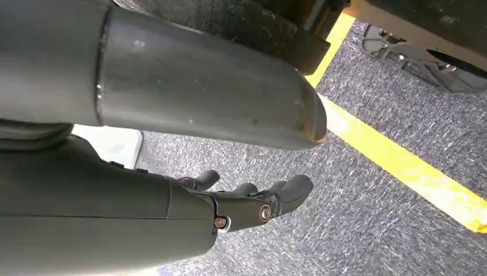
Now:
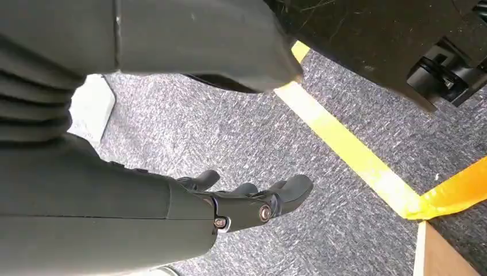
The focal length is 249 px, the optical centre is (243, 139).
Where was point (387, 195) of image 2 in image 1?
[448, 205]
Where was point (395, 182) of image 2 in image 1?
[455, 190]
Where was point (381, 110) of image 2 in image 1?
[422, 110]
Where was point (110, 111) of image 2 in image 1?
[138, 150]
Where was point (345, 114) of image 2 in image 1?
[381, 121]
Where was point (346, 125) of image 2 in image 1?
[384, 132]
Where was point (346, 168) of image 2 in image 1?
[392, 179]
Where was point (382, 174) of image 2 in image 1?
[436, 182]
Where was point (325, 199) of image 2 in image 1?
[373, 217]
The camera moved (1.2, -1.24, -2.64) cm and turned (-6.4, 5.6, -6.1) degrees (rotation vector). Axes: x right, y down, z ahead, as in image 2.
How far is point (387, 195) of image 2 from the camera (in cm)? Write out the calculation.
Same point in image 1: (448, 205)
Lens distortion: small
Without the rotation = (448, 205) rotated by (6.4, -5.6, 6.1) degrees = (400, 191)
Shift in x = 400 - 387 = 13 px
Pixels from centre = 400 - 243 = 157 px
Depth = (focal length * move right - pixels from centre * move ahead) / shift = (249 * 1.2 - 157 * (-2.64)) / 13 = (298.8 - (-414.48)) / 13 = 713.28 / 13 = 54.9 cm
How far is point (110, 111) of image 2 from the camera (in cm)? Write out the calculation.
Same point in image 1: (138, 150)
Lens distortion: small
Without the rotation = (138, 150) rotated by (6.4, -5.6, 6.1) degrees = (108, 109)
Shift in x = 108 - 110 = -2 px, too small to triangulate
Estimated depth ≈ 124.2 cm
